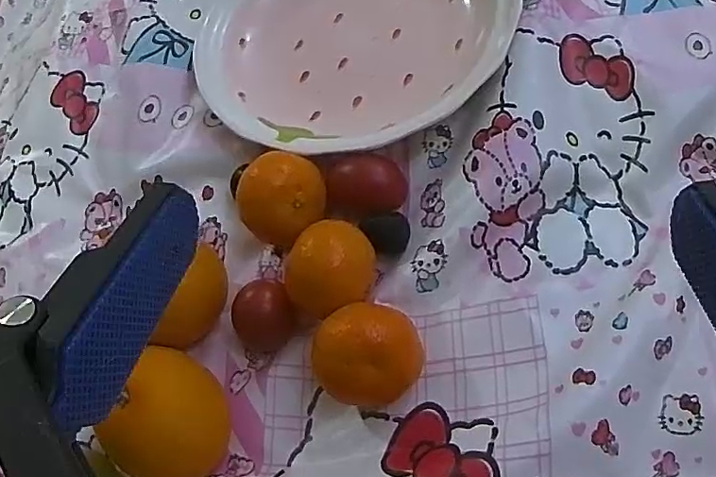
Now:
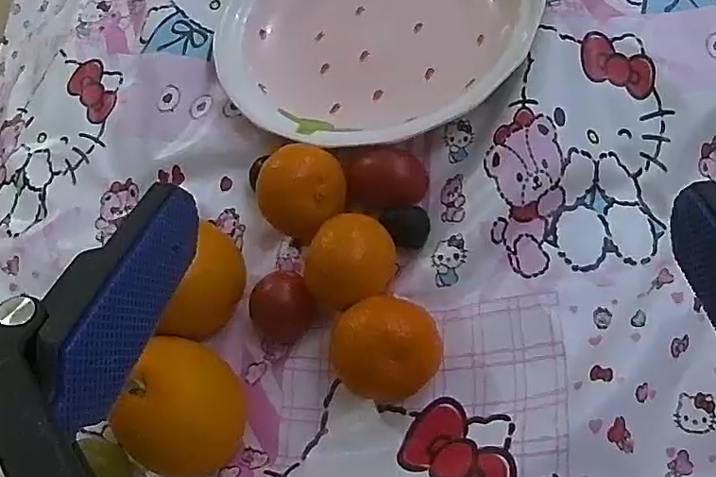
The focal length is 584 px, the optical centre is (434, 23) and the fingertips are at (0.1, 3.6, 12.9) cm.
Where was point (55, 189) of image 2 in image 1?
[40, 201]
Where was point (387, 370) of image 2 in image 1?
[367, 377]
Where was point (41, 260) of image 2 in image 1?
[26, 272]
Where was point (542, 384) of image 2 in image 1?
[524, 388]
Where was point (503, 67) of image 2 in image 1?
[481, 71]
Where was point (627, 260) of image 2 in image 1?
[608, 262]
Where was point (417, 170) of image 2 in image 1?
[396, 176]
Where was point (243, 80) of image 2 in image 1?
[223, 90]
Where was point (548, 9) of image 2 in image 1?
[525, 13]
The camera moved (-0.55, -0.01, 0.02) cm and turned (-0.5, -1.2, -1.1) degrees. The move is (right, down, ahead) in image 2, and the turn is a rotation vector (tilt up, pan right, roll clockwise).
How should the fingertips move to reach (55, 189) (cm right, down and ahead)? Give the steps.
In image 1: (40, 201)
Lens distortion: too large to triangulate
Depth by eye ≈ 27.3 cm
Right of the camera ≈ -21.7 cm
Down from the camera ≈ 9.5 cm
Offset = (right, down, depth) - fingertips = (-21.7, 9.5, 27.3) - (0.1, 3.6, 12.9) = (-21.8, 5.9, 14.4) cm
Is that point where the fingertips would close? no
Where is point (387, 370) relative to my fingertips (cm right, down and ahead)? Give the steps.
In image 1: (367, 377)
Lens distortion: too large to triangulate
Depth by eye ≈ 18.7 cm
Right of the camera ≈ -1.7 cm
Down from the camera ≈ 12.7 cm
Offset = (right, down, depth) - fingertips = (-1.7, 12.7, 18.7) - (0.1, 3.6, 12.9) = (-1.8, 9.1, 5.8) cm
Is that point where the fingertips would close? no
